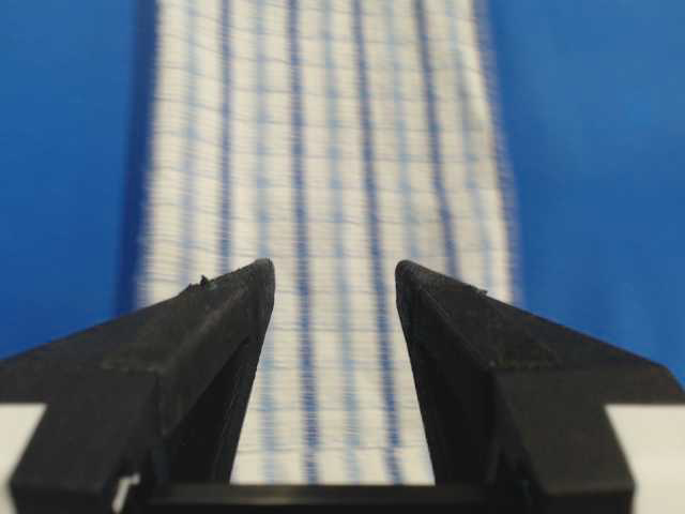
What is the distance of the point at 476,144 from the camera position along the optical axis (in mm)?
273

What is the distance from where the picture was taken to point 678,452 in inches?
2.64

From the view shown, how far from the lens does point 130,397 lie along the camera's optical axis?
0.075 m

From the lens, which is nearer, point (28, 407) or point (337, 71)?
point (28, 407)

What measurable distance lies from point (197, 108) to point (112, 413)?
19.9 cm

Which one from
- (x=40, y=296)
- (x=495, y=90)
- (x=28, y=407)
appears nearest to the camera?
(x=28, y=407)

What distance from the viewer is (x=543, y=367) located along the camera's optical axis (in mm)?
82

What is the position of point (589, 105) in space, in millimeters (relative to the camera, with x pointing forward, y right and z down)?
(291, 111, -63)

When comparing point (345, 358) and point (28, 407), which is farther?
point (345, 358)

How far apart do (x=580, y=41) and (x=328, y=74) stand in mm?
119

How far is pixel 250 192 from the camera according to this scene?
25.1 centimetres

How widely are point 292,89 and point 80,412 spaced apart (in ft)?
0.692

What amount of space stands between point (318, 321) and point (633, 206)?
140mm

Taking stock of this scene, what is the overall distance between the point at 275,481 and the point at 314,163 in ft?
0.378

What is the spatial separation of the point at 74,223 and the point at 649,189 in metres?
0.226

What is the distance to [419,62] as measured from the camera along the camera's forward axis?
0.919ft

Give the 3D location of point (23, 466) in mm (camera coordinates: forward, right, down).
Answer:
(66, -30, 21)

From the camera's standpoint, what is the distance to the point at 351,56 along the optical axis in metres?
0.276

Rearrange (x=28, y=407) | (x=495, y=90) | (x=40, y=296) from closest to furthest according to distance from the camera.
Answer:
(x=28, y=407) → (x=40, y=296) → (x=495, y=90)

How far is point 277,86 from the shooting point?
0.872 feet

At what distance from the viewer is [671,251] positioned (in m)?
0.274

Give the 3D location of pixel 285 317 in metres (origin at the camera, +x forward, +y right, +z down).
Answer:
(0.238, -0.016, 0.023)
